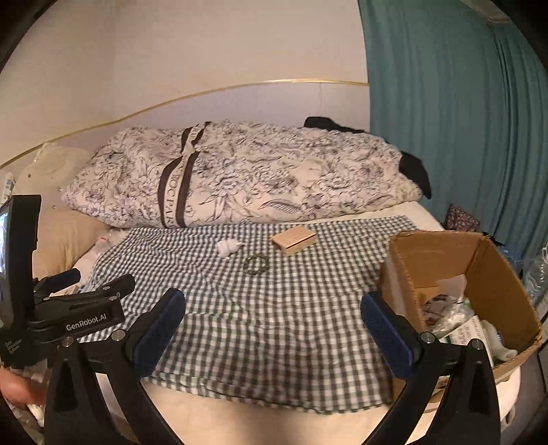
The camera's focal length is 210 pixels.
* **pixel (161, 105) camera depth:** 124 cm
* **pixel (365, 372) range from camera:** 25 cm
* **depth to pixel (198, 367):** 28 cm
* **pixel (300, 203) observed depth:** 67 cm
